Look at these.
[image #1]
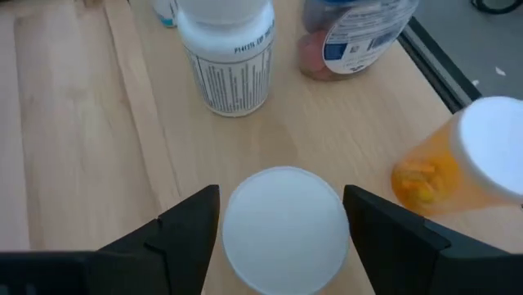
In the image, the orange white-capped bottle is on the right.
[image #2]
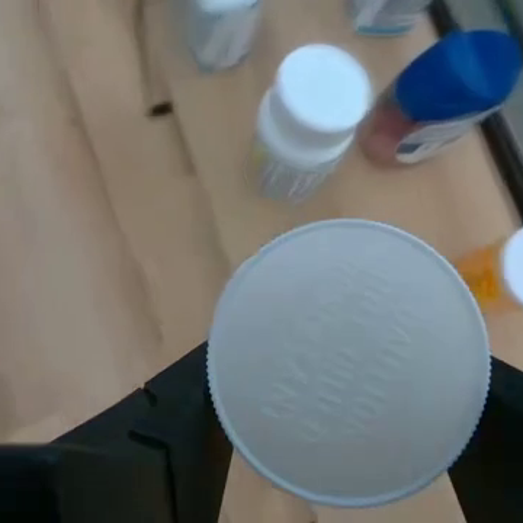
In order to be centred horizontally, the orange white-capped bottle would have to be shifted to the left.
